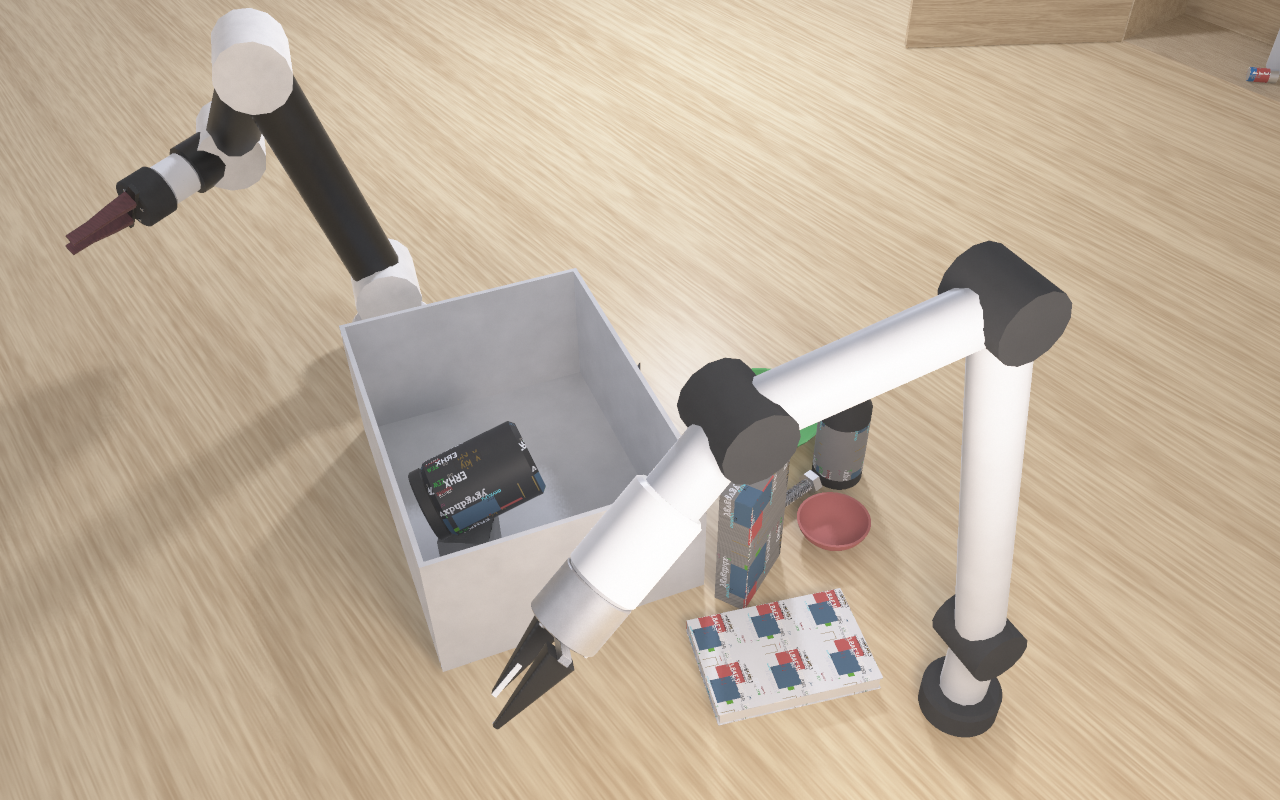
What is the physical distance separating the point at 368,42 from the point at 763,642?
5.421ft

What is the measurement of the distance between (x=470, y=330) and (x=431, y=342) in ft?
0.166

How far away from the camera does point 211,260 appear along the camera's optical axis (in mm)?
1742

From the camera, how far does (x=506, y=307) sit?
4.634 feet

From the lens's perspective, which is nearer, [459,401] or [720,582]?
[720,582]

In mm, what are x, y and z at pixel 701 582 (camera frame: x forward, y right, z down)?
(1256, 69, 203)

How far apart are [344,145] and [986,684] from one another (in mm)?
1449

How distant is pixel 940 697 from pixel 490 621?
17.97 inches

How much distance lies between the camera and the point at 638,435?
133.2 cm

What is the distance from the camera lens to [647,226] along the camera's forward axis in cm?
179.4

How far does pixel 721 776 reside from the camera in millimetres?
1087

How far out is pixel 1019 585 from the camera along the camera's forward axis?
1.253 m

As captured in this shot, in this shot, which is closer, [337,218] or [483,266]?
[337,218]

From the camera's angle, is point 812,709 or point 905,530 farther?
point 905,530

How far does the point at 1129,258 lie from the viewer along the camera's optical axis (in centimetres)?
171.1

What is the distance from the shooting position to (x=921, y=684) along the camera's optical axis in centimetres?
112.9

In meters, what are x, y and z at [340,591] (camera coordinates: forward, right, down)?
(1.260, -0.335, 0.214)
